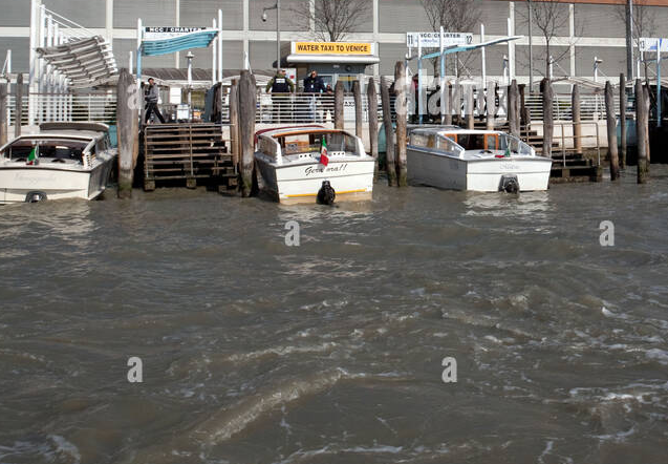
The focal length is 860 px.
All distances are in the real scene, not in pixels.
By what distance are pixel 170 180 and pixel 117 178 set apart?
1367 millimetres

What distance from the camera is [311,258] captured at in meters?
12.9

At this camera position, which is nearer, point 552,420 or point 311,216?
point 552,420

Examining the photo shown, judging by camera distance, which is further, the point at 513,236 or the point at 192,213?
the point at 192,213

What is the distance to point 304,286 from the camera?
10905mm

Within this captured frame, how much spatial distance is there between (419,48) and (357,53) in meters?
3.21

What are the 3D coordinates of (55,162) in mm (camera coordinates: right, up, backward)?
(-6271, 1637, -20541)

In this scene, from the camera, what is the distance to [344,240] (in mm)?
14591

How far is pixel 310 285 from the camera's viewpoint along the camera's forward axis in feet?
35.9

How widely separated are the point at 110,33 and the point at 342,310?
165ft

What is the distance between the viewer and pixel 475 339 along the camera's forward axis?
27.2ft

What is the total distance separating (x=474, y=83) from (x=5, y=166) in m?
22.8

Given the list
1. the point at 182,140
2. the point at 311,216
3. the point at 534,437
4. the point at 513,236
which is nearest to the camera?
the point at 534,437

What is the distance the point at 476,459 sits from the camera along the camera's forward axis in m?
5.51

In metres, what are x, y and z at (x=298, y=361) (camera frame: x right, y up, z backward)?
(-0.29, -1.10, -7.66)

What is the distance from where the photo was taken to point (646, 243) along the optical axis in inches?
536

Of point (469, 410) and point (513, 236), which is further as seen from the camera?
point (513, 236)

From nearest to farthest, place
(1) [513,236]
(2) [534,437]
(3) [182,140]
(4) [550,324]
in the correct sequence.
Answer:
(2) [534,437] → (4) [550,324] → (1) [513,236] → (3) [182,140]

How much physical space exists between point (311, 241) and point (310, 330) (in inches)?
233

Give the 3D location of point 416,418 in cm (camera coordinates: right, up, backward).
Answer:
(60, -132, -629)

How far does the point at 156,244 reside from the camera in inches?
580

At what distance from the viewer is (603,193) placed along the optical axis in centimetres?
2220

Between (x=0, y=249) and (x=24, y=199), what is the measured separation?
636 centimetres
